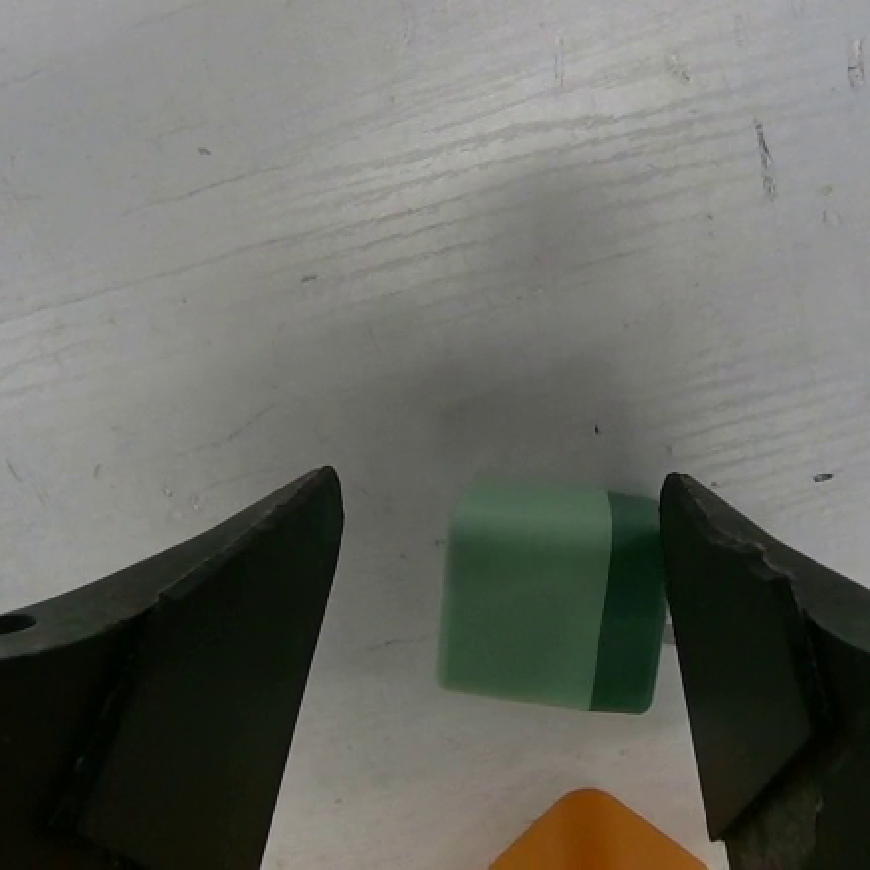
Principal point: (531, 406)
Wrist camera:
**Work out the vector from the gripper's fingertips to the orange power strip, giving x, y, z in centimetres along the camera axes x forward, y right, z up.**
(2.9, 2.0, -8.3)

